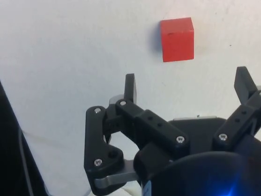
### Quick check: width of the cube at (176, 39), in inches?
1.9 in

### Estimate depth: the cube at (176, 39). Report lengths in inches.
16.9 in

